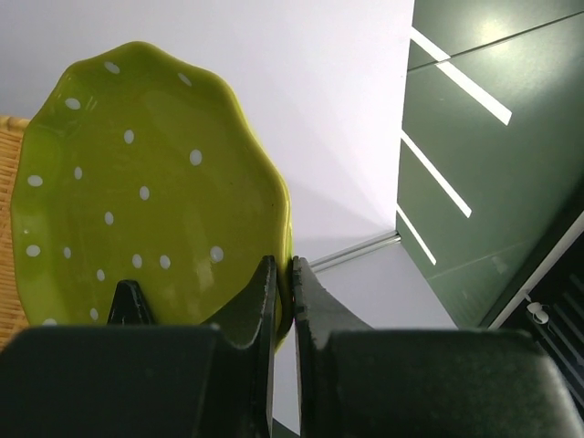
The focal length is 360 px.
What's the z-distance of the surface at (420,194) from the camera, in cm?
116.4 cm
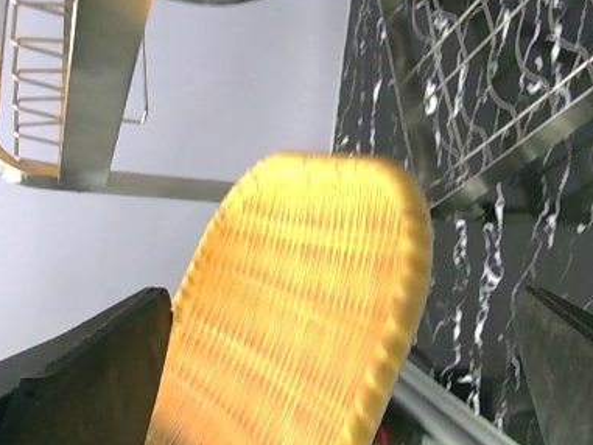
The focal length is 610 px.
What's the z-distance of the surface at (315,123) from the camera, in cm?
95.0 cm
